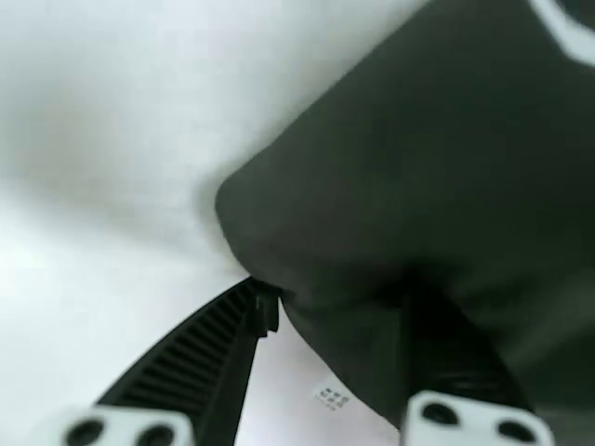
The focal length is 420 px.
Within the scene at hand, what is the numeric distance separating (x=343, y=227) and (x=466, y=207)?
0.104 ft

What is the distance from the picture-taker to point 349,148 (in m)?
0.108

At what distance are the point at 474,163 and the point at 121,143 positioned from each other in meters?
0.090

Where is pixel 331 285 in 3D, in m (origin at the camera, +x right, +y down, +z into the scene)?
(0.010, 0.018, 0.125)

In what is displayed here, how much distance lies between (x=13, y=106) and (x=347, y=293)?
10.2cm

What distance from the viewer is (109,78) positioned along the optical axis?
10.3cm

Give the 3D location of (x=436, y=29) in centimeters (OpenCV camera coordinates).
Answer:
(3.0, -4.2, 9.2)

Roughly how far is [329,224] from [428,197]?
0.089 ft

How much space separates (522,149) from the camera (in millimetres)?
96

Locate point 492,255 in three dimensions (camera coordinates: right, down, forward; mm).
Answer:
(50, 8, 108)

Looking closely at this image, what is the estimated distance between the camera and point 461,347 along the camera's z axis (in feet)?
0.304

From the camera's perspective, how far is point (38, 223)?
126 millimetres

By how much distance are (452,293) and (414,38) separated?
0.066 m

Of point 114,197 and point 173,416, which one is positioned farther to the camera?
point 114,197

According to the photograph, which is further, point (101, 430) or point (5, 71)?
point (5, 71)

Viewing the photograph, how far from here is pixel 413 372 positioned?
0.086 meters

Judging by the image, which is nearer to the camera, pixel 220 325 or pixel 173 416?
pixel 173 416

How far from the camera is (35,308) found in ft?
0.479

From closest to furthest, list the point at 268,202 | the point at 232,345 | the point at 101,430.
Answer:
the point at 101,430 → the point at 232,345 → the point at 268,202

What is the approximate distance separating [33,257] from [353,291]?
100mm

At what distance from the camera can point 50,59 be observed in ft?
0.333

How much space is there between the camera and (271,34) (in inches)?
3.81

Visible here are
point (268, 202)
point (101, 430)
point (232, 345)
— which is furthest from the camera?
point (268, 202)
